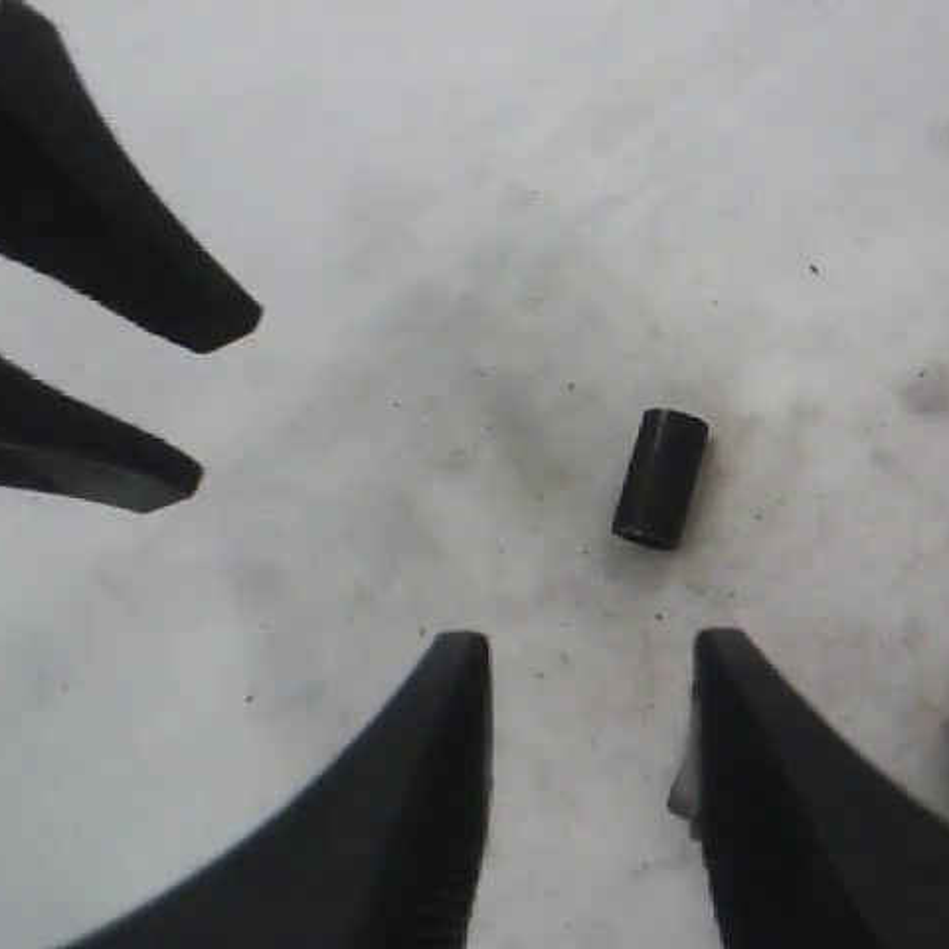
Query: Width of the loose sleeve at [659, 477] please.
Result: 0.02 m.
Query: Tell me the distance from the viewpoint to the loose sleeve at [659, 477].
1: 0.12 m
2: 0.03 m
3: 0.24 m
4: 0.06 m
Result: 3
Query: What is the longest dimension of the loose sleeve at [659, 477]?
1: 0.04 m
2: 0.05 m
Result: 1
